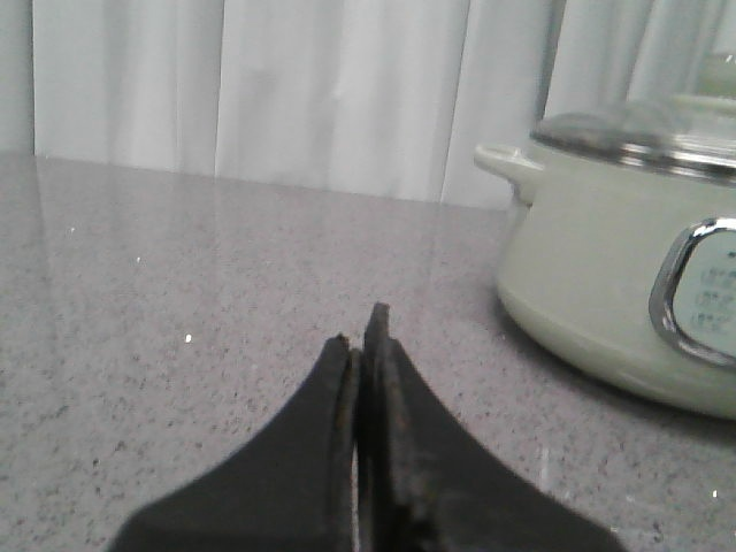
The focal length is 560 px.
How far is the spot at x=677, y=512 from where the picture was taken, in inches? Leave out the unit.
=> 9.7
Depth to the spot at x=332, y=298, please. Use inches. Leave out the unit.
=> 16.9
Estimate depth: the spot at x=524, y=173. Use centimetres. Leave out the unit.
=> 35.5
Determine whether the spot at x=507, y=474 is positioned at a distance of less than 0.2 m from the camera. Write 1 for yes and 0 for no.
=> 1
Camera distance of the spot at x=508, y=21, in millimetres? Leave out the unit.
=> 700
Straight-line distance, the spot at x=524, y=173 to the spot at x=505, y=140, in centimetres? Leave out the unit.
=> 41.7
